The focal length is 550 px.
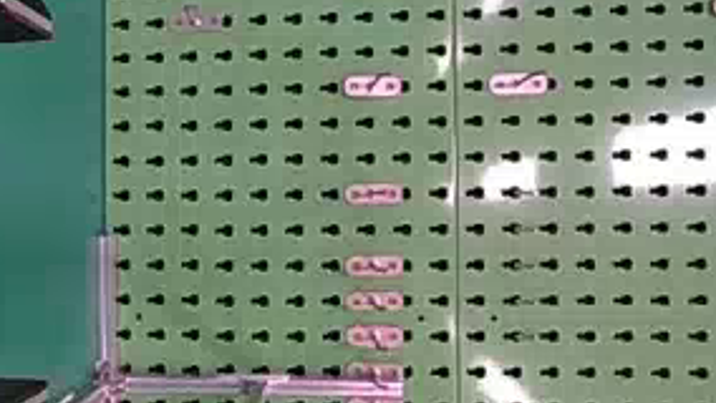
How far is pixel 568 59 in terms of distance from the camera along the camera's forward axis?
784 mm

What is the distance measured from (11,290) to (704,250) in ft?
2.84

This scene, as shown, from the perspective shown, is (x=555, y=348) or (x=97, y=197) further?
(x=555, y=348)

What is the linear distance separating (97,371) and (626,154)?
80.0cm

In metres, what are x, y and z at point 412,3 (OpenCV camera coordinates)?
(0.073, -0.276, 0.775)

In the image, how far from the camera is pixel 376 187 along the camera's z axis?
0.77 meters

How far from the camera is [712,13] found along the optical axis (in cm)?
79.5

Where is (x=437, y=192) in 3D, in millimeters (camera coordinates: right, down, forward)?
(111, -12, 795)

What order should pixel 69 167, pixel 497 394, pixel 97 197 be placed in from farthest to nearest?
pixel 497 394 → pixel 97 197 → pixel 69 167

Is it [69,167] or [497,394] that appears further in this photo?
[497,394]

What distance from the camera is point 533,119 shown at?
0.78 metres

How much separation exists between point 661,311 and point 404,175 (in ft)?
1.29

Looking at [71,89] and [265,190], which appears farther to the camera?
[265,190]

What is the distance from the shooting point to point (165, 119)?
0.75 metres

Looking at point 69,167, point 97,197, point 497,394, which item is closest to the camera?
point 69,167

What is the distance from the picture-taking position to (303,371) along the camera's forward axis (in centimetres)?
77.8

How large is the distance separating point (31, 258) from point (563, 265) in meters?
0.67

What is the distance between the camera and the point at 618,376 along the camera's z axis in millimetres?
785

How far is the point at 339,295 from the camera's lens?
0.76m

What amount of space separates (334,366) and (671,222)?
50.3 cm

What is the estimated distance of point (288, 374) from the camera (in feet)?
2.51

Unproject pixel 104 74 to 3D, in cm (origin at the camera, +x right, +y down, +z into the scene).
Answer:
(-36.4, -18.3, 74.5)

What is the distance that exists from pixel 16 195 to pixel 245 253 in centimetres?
30.9
